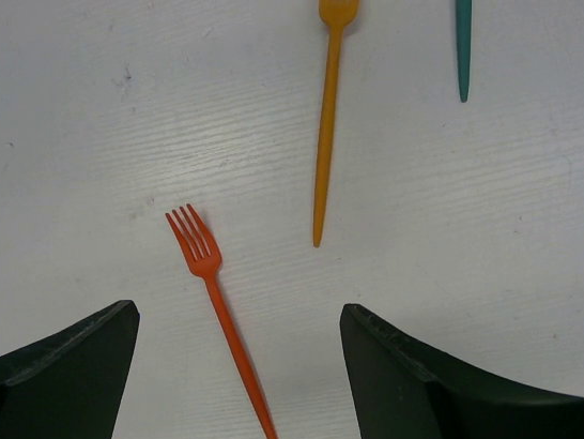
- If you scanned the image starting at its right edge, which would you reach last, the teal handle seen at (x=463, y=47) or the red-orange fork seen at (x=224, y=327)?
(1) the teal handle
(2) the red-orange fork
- 2
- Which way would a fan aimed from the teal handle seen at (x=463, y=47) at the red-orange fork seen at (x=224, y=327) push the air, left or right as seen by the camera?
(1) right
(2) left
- 2
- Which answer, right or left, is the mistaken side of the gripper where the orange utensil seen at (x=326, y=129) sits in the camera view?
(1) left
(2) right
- 1
